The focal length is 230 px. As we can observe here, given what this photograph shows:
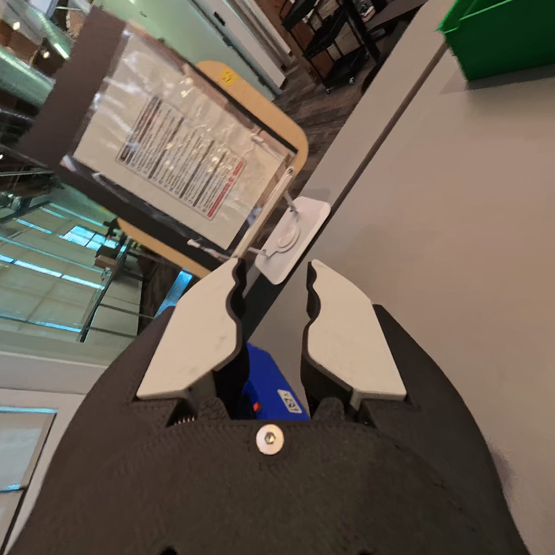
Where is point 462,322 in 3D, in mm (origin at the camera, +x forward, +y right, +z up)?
(269, 214, -52)

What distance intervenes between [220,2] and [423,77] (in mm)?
3999

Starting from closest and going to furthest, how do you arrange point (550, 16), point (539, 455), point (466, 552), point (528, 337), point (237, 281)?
point (466, 552)
point (237, 281)
point (539, 455)
point (528, 337)
point (550, 16)

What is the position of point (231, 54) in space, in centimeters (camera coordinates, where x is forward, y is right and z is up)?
(329.6, -64.5, 315.7)

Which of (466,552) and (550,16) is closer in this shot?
(466,552)

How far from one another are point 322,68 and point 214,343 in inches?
124.09

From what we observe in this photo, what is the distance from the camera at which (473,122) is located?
0.357 m

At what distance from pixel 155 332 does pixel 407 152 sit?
51.2cm

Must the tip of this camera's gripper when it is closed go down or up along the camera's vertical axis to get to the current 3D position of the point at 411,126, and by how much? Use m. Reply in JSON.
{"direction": "up", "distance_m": 0.281}

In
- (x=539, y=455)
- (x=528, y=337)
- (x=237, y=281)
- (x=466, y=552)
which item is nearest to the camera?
(x=466, y=552)

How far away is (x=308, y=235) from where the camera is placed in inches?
21.00

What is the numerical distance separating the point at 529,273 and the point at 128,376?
0.357 metres

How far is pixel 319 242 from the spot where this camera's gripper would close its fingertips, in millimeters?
378

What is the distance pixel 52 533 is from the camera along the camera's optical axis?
3.9cm

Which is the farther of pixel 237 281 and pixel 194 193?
pixel 194 193

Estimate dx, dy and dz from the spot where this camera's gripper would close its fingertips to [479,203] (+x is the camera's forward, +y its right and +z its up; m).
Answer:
(0.162, 0.267, 0.088)

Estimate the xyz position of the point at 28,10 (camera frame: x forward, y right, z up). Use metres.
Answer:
(1.970, -2.107, 2.258)

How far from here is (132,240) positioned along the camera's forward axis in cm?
267.8

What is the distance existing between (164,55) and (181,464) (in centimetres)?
51.6

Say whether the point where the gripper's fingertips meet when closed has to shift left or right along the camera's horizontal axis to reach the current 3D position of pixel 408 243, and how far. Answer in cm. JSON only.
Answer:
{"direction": "right", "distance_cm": 20.1}

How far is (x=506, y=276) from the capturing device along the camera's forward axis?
257mm

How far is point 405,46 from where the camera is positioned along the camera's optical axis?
0.559 metres

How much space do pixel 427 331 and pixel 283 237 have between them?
39.0 centimetres

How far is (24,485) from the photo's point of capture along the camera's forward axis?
191.8 centimetres

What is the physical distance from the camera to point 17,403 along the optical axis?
2323 millimetres

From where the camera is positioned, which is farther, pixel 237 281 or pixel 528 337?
pixel 528 337

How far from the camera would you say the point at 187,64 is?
0.368 metres
